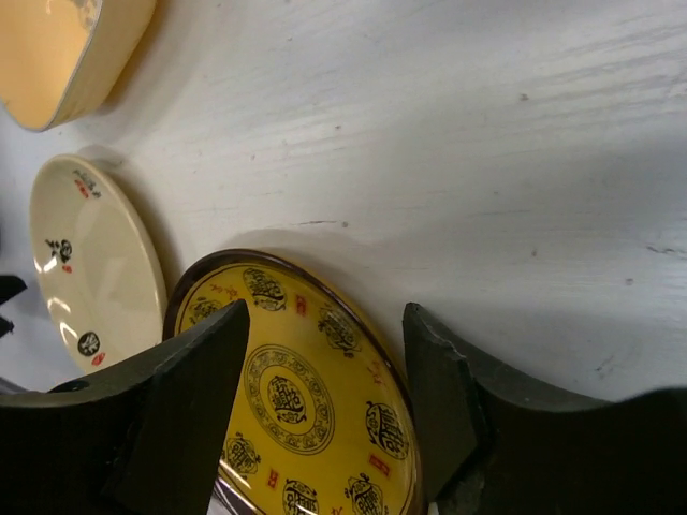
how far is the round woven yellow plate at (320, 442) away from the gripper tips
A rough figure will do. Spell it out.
seven centimetres
